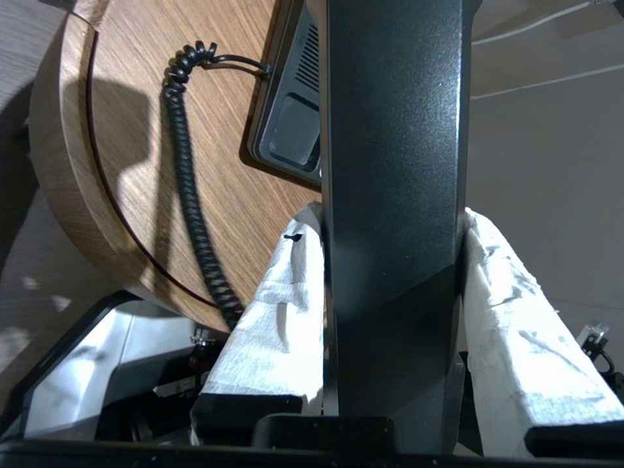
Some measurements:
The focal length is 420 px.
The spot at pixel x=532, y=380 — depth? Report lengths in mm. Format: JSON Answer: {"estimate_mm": 73}
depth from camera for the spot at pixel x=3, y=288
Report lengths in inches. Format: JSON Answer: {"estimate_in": 30.8}
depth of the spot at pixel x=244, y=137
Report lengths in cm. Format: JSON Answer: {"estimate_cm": 38.3}
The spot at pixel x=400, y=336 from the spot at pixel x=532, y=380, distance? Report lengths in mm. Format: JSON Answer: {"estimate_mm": 53}
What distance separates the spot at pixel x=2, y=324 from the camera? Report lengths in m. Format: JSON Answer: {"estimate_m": 0.785}
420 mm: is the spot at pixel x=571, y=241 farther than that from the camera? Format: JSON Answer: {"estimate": true}
